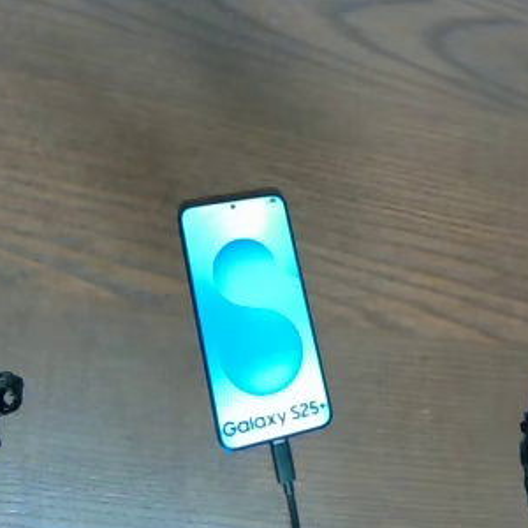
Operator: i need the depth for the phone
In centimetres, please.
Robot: 36.4 centimetres, roughly.
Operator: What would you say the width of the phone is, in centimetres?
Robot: Around 7.4 centimetres, I'd say.
